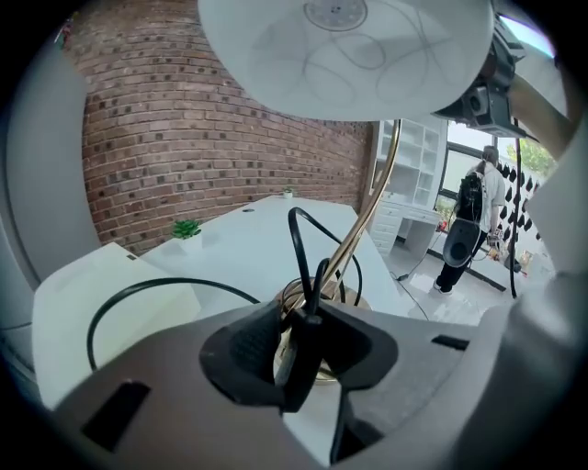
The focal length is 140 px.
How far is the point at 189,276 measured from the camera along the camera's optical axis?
0.230 metres

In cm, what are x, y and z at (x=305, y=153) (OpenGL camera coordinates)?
(8.6, 72.7, -114.7)

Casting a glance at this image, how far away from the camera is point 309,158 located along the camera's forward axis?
1.196 meters

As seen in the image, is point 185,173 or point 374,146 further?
point 374,146

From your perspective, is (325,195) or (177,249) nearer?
(177,249)

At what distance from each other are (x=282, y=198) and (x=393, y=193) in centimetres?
190.2

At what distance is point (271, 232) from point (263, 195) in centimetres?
69.3

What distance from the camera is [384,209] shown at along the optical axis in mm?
1502

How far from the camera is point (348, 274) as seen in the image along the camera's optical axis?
0.286 m

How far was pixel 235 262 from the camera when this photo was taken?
0.290 metres

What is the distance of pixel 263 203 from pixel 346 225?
19.50 inches

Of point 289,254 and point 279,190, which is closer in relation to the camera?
point 289,254

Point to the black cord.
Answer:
(296, 247)

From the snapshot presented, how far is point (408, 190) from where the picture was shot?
1776 millimetres

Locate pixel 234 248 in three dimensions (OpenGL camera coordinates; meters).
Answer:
(-0.157, -0.036, -0.339)

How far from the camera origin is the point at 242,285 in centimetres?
23.2

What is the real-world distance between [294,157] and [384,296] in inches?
46.16

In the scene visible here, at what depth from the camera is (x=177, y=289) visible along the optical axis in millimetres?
146
